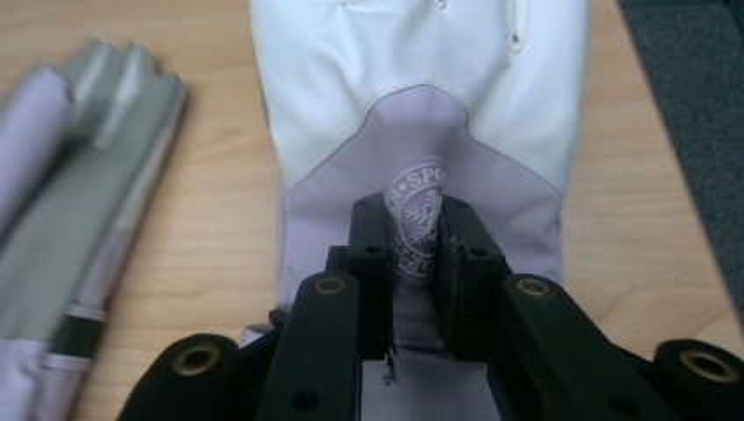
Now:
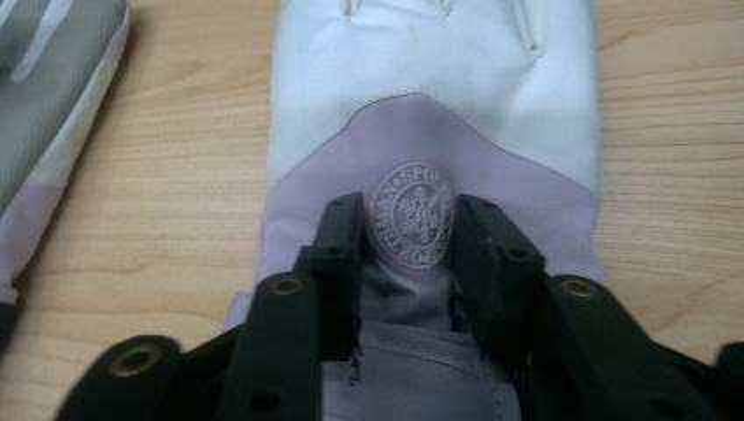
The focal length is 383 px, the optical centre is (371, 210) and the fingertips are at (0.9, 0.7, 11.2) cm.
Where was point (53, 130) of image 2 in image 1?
[129, 185]
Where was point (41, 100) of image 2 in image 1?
[120, 161]
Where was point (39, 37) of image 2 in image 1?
[117, 113]
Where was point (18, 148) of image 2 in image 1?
[107, 200]
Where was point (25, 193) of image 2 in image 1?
[113, 236]
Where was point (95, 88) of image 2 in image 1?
[158, 150]
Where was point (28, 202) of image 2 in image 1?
[115, 243]
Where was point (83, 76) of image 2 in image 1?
[151, 142]
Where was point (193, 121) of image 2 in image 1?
[238, 177]
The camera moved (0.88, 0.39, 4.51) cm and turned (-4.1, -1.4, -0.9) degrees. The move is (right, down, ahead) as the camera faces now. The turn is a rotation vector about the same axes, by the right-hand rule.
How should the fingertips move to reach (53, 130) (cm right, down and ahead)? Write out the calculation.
Match in image 1: (129, 185)
Lens distortion: small
With the camera's turn undone = (129, 185) rotated by (4.1, 1.4, 0.9) degrees = (141, 154)
Shift in x = 141 − 53 = 88 px
Pixels from centre = 141 − 371 = -230 px
Depth = (focal length × move right − pixels from centre × move ahead) ÷ shift = (383 × 0.88 − (-230) × 4.51) ÷ 88 = (337.04 − (-1037.3)) ÷ 88 = 1374.34 ÷ 88 = 15.6 cm
Right of the camera ≈ -13.1 cm
Down from the camera ≈ -3.3 cm
Offset = (right, down, depth) − fingertips = (-13.1, -3.3, 15.6) − (0.9, 0.7, 11.2) = (-14.0, -4.0, 4.4) cm
Is that point where the fingertips would close? no
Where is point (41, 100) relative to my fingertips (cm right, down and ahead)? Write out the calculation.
Match in image 1: (120, 161)
Lens distortion: small
With the camera's turn undone = (120, 161) rotated by (4.1, 1.4, 0.9) degrees = (131, 130)
Shift in x = 131 − 41 = 90 px
Pixels from centre = 131 − 371 = -240 px
Depth = (focal length × move right − pixels from centre × move ahead) ÷ shift = (383 × 0.88 − (-240) × 4.51) ÷ 90 = (337.04 − (-1082.4)) ÷ 90 = 1419.44 ÷ 90 = 15.8 cm
Right of the camera ≈ -13.8 cm
Down from the camera ≈ -4.6 cm
Offset = (right, down, depth) − fingertips = (-13.8, -4.6, 15.8) − (0.9, 0.7, 11.2) = (-14.7, -5.3, 4.6) cm
Is that point where the fingertips would close? no
